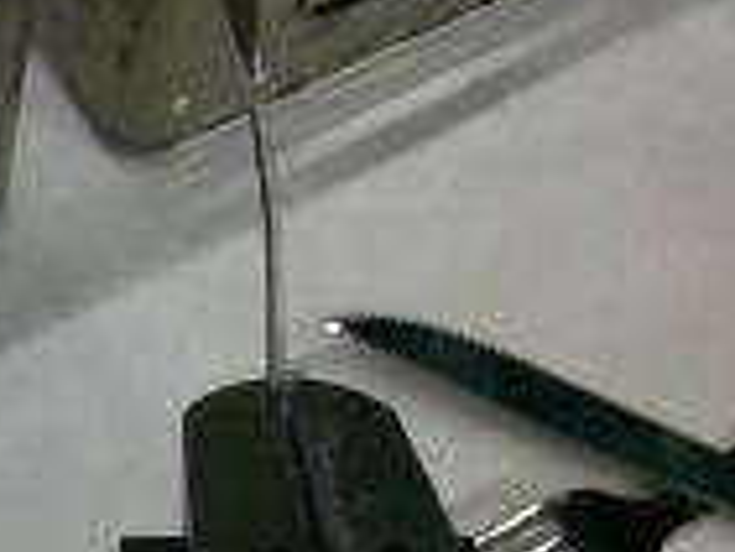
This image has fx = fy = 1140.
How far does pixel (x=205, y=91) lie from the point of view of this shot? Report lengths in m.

About 0.234 m from the camera.

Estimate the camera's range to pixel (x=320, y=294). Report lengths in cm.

About 24.3 cm.

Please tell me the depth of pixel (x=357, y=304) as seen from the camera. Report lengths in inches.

Close to 9.7 in.

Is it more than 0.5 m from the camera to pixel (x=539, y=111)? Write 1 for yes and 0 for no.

0

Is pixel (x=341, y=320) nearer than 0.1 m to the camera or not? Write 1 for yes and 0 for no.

0

